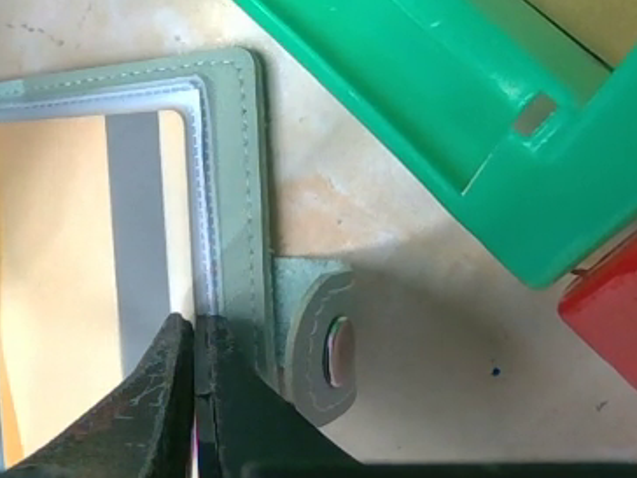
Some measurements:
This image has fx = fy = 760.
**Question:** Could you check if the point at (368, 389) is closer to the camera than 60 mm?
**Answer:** nope

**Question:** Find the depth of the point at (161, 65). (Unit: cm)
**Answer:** about 15.2 cm

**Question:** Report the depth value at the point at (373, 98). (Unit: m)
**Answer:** about 0.102 m

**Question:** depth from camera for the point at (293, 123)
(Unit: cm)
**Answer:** about 14.4 cm

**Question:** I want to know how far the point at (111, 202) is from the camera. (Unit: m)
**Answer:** about 0.157 m

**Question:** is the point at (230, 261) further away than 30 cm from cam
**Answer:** nope

